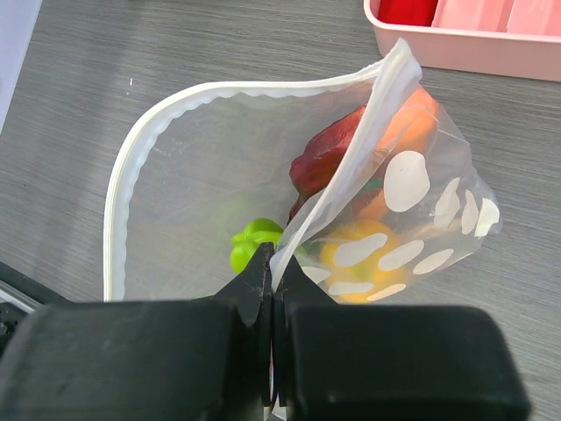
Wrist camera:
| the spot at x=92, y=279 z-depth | 19.2 inches |
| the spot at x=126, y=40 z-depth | 20.0 inches |
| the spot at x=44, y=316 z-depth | 1.3 inches |
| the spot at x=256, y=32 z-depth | 17.3 inches |
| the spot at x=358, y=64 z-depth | 15.5 inches |
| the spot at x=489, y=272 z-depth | 13.2 inches |
